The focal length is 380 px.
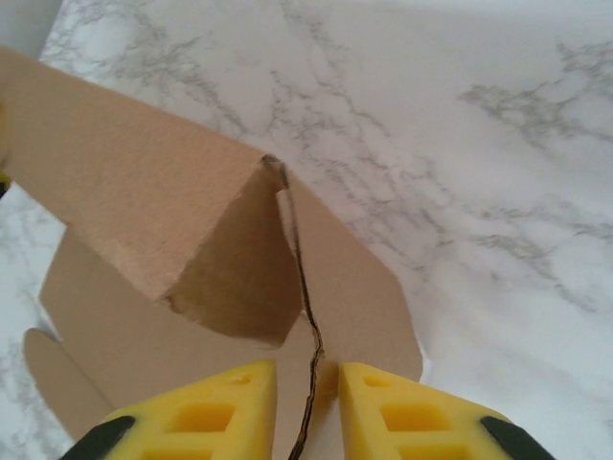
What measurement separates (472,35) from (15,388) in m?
0.537

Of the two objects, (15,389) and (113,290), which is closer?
(113,290)

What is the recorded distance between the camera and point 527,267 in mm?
203

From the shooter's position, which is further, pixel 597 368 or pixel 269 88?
pixel 269 88

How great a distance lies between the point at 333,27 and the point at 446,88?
0.107 metres

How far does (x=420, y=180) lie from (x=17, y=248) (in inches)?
18.61

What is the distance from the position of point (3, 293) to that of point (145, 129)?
1.494ft

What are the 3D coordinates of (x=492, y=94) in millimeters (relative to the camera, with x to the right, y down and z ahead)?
(113, -84, 226)

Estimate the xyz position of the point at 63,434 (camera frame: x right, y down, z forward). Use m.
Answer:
(-0.230, 0.191, 0.354)

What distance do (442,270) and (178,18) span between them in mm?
356

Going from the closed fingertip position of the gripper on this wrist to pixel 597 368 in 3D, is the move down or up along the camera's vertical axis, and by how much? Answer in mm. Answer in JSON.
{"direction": "down", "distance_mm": 30}

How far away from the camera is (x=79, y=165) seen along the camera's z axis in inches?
5.49

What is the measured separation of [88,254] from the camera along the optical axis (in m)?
0.383

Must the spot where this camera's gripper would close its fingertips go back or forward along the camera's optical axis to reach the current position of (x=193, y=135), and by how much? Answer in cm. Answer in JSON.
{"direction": "forward", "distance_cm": 2.3}

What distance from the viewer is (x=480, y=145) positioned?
22.5cm

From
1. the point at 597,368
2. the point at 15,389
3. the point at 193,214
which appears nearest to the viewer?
the point at 193,214

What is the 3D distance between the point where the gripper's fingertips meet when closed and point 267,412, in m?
0.018

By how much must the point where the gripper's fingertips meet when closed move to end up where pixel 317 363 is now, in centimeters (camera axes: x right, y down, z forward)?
(0.2, -0.1, 0.7)

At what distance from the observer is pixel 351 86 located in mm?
272

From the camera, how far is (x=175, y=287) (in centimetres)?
9.4

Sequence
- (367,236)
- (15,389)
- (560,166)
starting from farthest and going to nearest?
(15,389), (367,236), (560,166)

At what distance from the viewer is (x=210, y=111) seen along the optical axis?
33.6 centimetres

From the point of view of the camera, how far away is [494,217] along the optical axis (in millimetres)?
214

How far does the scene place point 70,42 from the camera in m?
0.474

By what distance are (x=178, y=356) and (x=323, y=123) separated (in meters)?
0.221

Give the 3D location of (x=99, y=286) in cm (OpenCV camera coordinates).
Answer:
(-20.5, 5.2, 37.0)

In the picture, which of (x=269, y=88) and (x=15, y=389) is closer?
(x=269, y=88)
